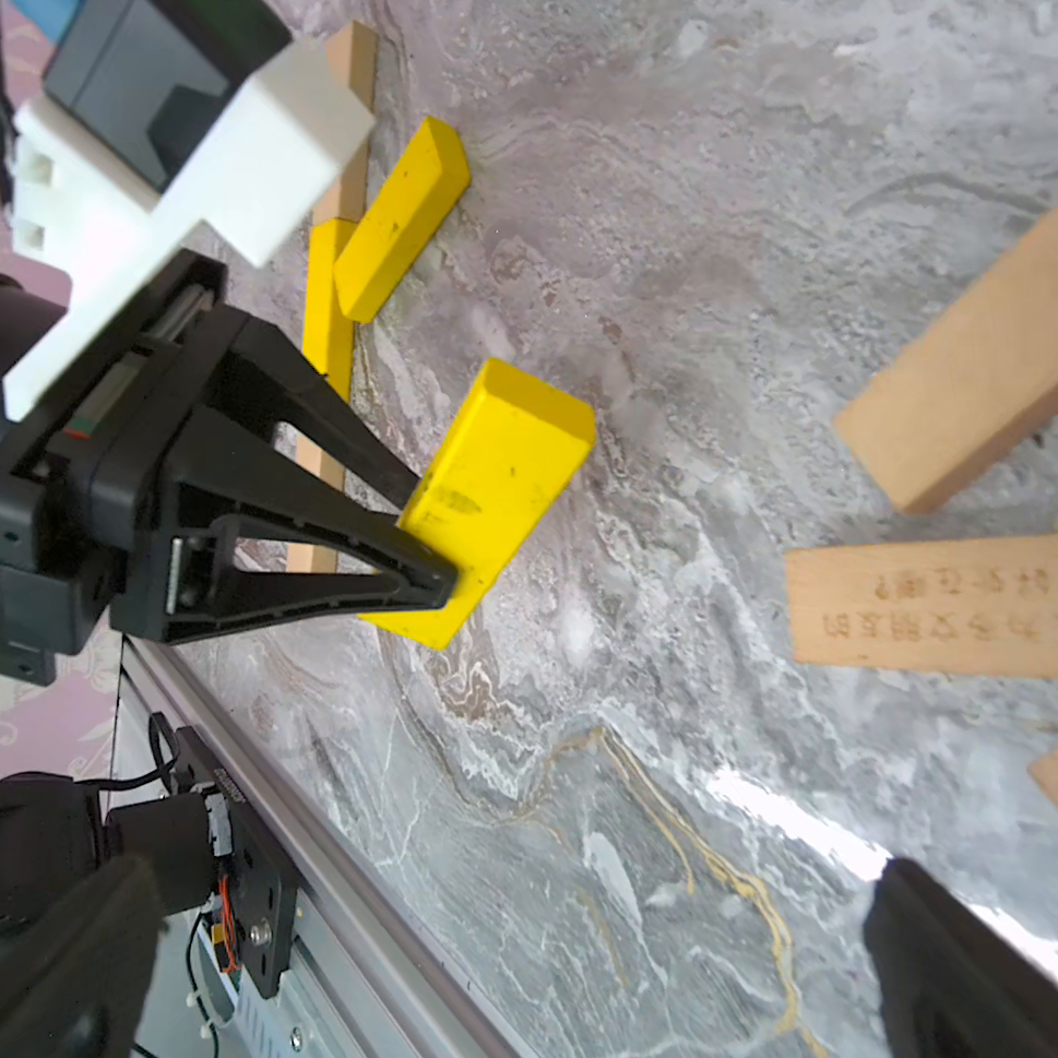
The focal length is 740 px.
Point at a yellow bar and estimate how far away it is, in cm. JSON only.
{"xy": [520, 440], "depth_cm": 17.3}
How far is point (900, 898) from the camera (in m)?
0.09
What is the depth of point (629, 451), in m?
0.23
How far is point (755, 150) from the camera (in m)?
0.20
